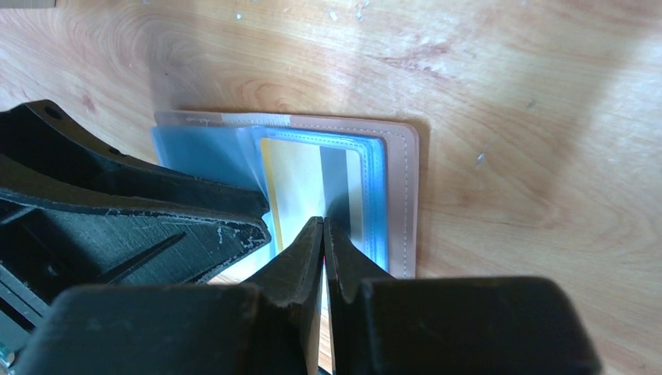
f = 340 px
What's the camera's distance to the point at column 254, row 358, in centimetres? About 4 cm from the camera.
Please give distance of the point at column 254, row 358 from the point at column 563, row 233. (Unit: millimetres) I get 110 mm.
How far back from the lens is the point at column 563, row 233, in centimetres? Estimated at 11 cm.
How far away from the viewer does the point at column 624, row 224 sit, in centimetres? Maybe 10 cm.
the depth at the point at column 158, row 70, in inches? Looks like 8 in.
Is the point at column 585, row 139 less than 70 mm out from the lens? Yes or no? No
